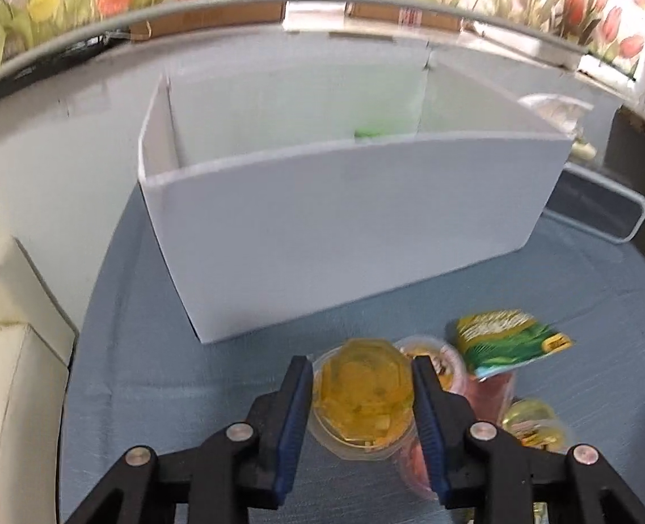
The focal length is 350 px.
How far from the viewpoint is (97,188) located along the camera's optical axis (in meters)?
0.472

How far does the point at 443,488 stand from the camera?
61 mm

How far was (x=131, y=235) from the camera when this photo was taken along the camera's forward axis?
0.281 m

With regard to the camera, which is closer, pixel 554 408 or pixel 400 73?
pixel 554 408

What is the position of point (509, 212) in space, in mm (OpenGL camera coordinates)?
(138, 38, -232)

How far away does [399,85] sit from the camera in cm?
34.2

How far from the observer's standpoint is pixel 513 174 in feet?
0.662

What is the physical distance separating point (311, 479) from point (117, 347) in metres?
0.150

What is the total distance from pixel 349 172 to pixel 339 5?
619 millimetres

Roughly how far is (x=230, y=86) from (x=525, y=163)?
0.256 meters

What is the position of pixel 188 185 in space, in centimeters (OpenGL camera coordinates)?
(-5.5, 3.1, -13.3)

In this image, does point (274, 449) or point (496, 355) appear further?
point (496, 355)

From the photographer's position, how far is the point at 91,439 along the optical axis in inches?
6.11

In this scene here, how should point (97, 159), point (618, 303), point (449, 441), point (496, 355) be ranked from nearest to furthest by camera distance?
point (449, 441) → point (496, 355) → point (618, 303) → point (97, 159)

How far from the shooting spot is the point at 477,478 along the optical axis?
2.36 inches

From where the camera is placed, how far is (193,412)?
17.6 centimetres

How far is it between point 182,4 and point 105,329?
0.351 m

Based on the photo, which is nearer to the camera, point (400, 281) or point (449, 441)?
point (449, 441)

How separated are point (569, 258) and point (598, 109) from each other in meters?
0.471

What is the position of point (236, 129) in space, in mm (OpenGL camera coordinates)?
(-86, 129, -317)

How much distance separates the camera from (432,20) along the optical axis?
520 millimetres

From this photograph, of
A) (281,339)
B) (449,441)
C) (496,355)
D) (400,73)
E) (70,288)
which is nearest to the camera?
(449,441)

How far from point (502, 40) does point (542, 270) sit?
0.529 m
